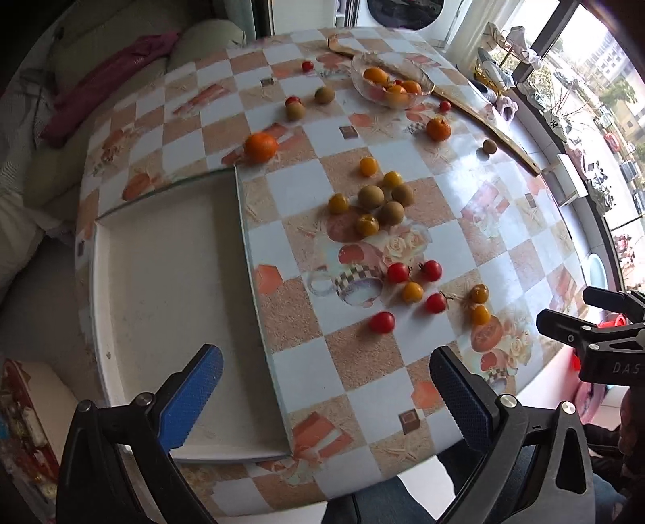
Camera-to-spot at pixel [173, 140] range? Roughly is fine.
0.28 metres or so.
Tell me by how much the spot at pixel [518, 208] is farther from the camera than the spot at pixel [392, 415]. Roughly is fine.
The gap is 0.06 metres.
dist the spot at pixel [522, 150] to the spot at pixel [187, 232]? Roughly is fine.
That's roughly 0.55 metres.
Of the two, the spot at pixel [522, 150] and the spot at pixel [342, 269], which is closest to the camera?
The spot at pixel [342, 269], I think.
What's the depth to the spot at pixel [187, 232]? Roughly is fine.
0.25 metres.
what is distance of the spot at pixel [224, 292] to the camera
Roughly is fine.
Roughly 0.24 metres from the viewpoint.
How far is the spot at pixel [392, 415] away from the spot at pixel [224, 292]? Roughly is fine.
Approximately 0.21 metres.
